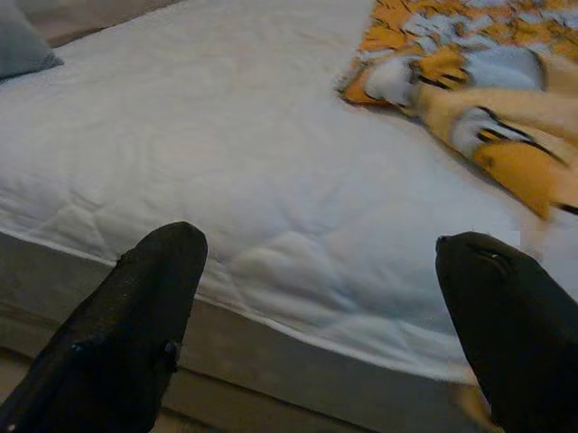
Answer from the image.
What's nearer the camera in this picture, the white mattress @ (235, 153) or pixel (436, 38)? Answer in JSON.
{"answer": "white mattress @ (235, 153)"}

Tell me the distance from the viewpoint to pixel (521, 328). (in meters) Roughly is fine. Answer in JSON.
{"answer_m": 0.07}

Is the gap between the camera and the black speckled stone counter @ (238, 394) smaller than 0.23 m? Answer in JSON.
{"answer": null}

